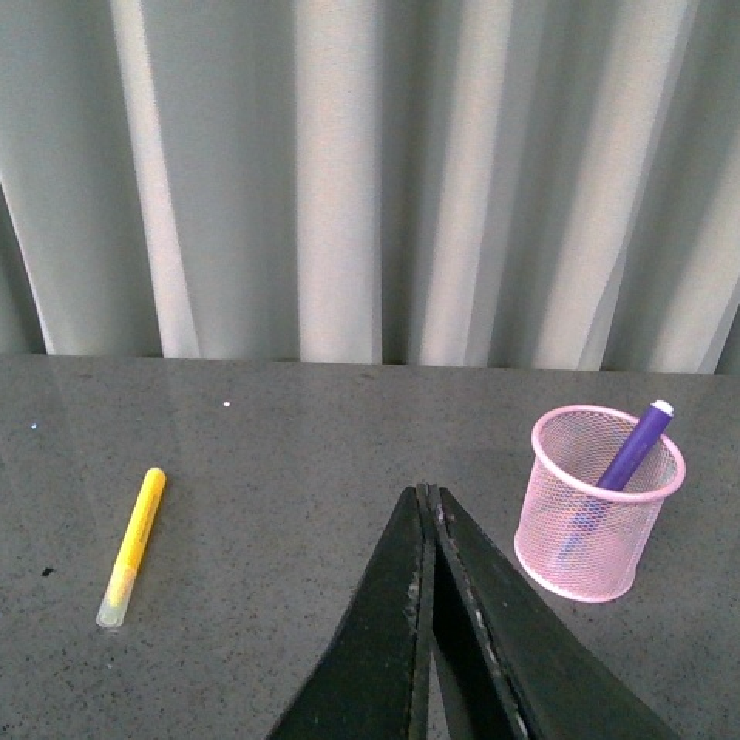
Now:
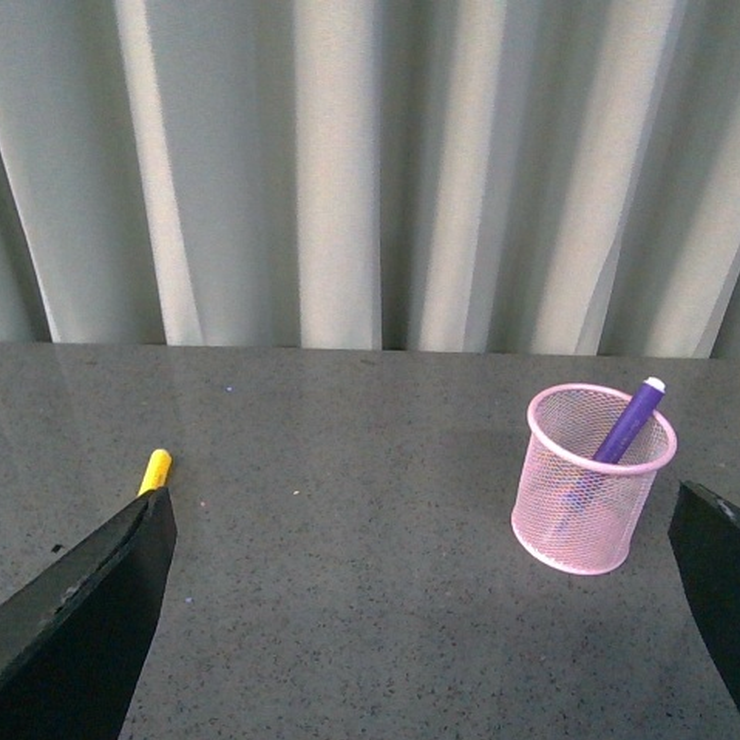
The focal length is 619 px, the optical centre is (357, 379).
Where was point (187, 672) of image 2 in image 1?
[179, 706]
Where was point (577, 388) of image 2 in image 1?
[582, 409]
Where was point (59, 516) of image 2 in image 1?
[50, 538]
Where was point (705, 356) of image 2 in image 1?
[710, 371]
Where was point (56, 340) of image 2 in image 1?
[51, 352]
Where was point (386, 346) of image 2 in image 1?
[387, 360]
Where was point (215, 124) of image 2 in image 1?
[213, 135]
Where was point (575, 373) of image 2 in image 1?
[578, 389]
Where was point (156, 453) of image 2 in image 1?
[151, 471]
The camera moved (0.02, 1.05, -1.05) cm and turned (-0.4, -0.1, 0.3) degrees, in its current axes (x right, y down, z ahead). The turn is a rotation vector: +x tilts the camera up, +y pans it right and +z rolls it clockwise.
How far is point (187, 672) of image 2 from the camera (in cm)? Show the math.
Match in image 1: (179, 706)
Lens distortion: small
With the camera's turn undone = (179, 706) rotated by (0.4, 0.1, -0.3) degrees = (183, 701)
Shift in y = 701 - 672 = 29 px
Pixels from centre = 701 - 379 = 322 px
Depth = (focal length * move down - pixels from centre * move ahead) / shift = (619 * 1.05 - 322 * (-1.05)) / 29 = (649.95 - (-338.1)) / 29 = 988.05 / 29 = 34.1 cm
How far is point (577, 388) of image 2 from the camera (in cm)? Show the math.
Match in image 1: (582, 409)
Lens distortion: small
With the camera's turn undone = (582, 409) rotated by (0.4, 0.1, -0.3) degrees = (583, 404)
Shift in y = 404 - 388 = 16 px
Pixels from centre = 404 - 379 = 25 px
Depth = (focal length * move down - pixels from centre * move ahead) / shift = (619 * 1.05 - 25 * (-1.05)) / 16 = (649.95 - (-26.25)) / 16 = 676.2 / 16 = 42.3 cm
